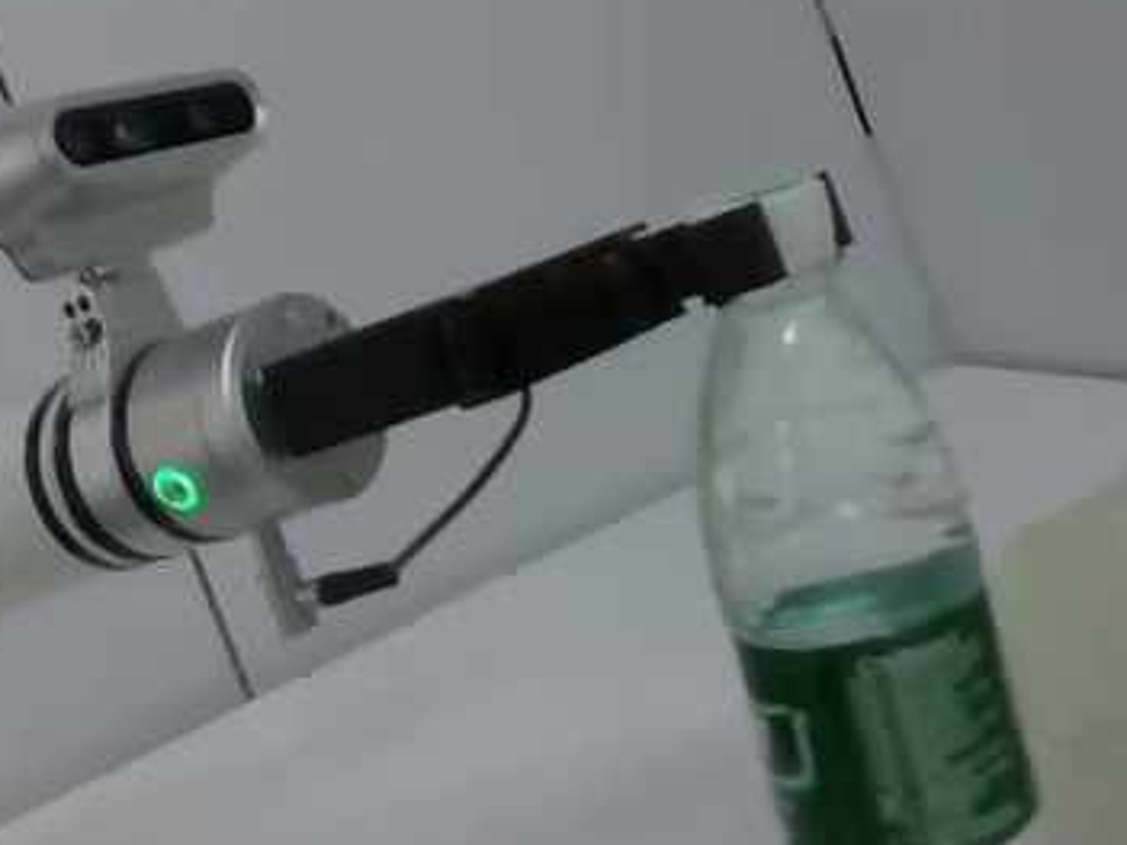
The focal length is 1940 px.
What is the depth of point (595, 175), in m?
1.006
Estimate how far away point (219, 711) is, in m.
0.949
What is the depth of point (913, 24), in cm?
95.3
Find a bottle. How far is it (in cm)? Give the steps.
Pixel: (842, 547)
Edge pixels: (724, 607), (973, 545)
Size in pixels = √((973 − 724)² + (607 − 545)²) = 257 px
Physical size ≈ 5.6 cm
Depth = focal length × physical size ÷ size in pixels = 1940 × 5.6 ÷ 257 = 42.3 cm
